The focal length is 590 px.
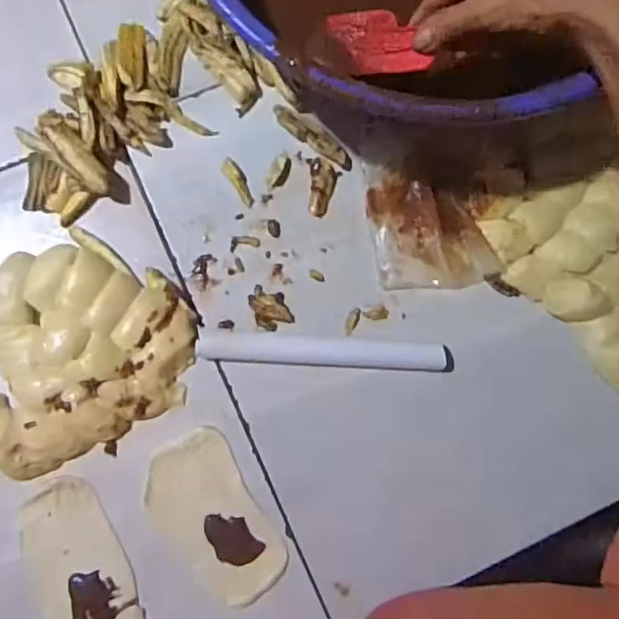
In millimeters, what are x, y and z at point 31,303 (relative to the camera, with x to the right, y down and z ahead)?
(-236, -5, 497)

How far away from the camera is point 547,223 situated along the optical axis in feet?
1.75

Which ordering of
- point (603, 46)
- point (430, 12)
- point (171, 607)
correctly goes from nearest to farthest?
point (603, 46) → point (430, 12) → point (171, 607)

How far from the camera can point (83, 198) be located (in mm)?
519

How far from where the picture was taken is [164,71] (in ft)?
1.76

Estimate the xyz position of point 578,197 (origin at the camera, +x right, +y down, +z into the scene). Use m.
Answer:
(0.245, -0.102, 0.534)

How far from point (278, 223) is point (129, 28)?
0.22 m

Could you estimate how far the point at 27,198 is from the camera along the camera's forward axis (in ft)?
1.70

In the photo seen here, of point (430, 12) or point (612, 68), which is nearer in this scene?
point (612, 68)

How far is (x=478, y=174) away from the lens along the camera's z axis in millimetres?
530

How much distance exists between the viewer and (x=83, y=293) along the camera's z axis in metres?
0.50

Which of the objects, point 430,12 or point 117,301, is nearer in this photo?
point 430,12

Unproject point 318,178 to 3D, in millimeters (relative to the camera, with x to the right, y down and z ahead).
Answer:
(8, -120, 536)

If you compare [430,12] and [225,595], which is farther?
[225,595]

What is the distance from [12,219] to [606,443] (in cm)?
57.6

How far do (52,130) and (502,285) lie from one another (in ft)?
1.38

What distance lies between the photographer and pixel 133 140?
20.68 inches

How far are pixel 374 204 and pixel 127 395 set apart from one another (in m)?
0.27

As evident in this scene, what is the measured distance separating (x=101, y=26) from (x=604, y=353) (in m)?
0.55

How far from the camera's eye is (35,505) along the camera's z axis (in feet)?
1.61

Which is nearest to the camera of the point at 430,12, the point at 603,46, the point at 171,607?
the point at 603,46

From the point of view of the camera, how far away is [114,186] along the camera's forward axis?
1.735ft

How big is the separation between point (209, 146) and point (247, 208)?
0.07m
